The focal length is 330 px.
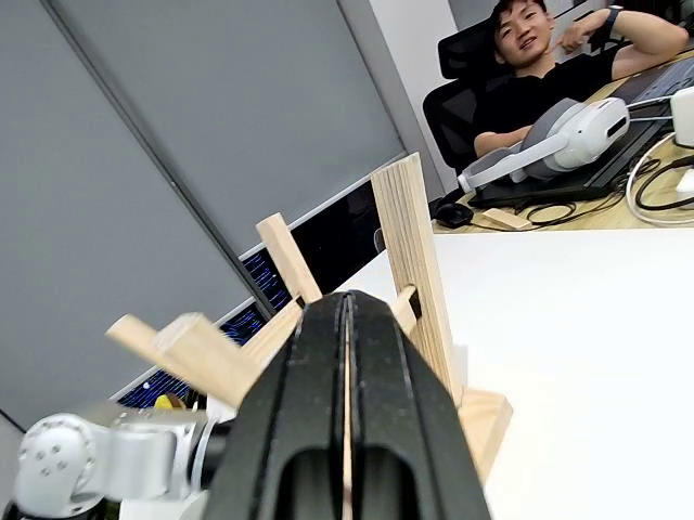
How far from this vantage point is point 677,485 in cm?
19.6

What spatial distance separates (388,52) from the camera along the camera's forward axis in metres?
1.47

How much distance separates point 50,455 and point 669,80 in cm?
128.8

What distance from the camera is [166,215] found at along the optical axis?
1308mm

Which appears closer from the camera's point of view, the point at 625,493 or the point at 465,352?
the point at 625,493

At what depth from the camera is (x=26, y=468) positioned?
21.5 cm

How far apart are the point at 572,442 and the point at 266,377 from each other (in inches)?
10.98

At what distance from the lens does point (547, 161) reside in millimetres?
573

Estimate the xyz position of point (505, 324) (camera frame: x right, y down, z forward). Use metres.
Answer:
(0.186, 0.053, 0.385)

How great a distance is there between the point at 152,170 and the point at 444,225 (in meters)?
1.14

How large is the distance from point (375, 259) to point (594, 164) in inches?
16.91

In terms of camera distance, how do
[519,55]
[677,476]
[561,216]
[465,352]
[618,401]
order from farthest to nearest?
[519,55]
[561,216]
[465,352]
[618,401]
[677,476]

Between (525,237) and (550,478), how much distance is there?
37.7 cm

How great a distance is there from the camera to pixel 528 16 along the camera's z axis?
1.07 m

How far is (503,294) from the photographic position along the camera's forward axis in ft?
1.42

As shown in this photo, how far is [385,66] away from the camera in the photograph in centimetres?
152.2

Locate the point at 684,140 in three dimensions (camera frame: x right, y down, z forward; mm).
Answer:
(473, -195, 451)

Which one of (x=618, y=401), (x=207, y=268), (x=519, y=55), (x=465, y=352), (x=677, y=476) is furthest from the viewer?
(x=207, y=268)

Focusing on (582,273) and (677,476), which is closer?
(677,476)

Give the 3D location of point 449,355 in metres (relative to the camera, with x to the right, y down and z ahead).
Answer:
(0.081, 0.060, 0.260)

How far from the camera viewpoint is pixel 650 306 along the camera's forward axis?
311 millimetres

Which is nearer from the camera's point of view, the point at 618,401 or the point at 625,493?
the point at 625,493

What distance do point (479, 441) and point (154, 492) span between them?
244 mm
